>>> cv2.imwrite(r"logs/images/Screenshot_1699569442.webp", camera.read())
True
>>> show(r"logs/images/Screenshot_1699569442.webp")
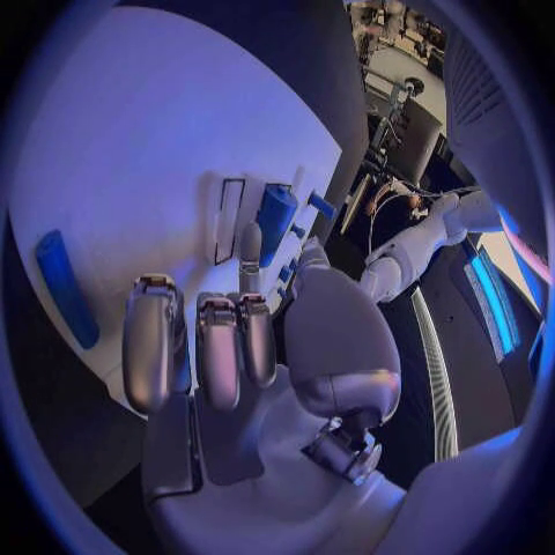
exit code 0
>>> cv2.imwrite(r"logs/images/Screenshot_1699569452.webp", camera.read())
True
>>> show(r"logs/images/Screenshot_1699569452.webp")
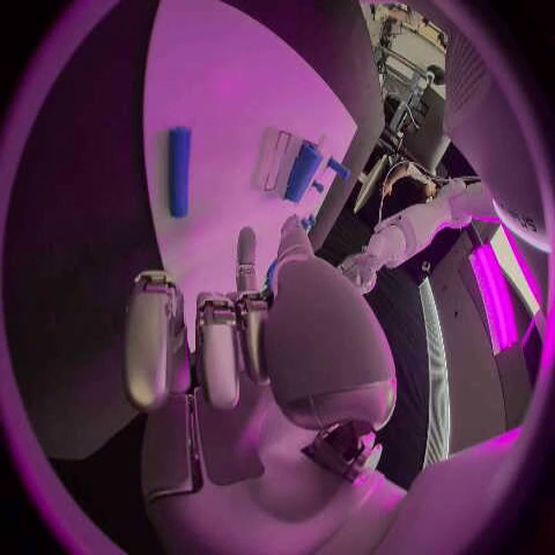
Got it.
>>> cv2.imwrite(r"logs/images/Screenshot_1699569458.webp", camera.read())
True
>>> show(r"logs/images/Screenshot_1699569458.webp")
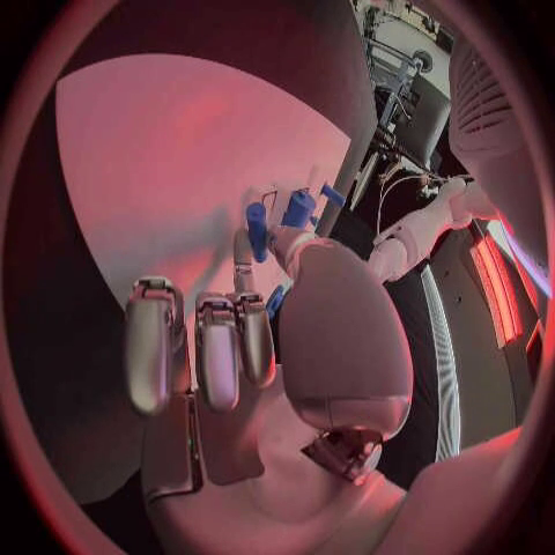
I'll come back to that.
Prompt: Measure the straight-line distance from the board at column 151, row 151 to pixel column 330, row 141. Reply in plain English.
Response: 22.1 centimeters or so.

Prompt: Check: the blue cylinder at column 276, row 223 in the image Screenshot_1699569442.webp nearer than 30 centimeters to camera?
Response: yep

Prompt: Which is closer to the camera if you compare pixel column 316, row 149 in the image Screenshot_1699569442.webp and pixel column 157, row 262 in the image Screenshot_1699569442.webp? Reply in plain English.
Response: Pixel column 157, row 262 in the image Screenshot_1699569442.webp, by the look of it.

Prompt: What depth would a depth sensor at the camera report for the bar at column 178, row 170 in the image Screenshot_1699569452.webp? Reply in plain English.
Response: 7.6 centimeters or so.

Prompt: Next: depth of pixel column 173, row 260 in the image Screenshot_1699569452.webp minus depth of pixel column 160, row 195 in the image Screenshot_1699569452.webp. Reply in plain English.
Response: Pixel column 173, row 260 in the image Screenshot_1699569452.webp is farther by 4.3 centimeters.

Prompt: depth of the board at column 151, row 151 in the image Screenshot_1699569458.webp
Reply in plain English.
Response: Around 4.8 centimeters.

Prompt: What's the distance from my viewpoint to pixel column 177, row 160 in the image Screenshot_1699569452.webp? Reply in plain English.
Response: The depth is 7.3 centimeters.

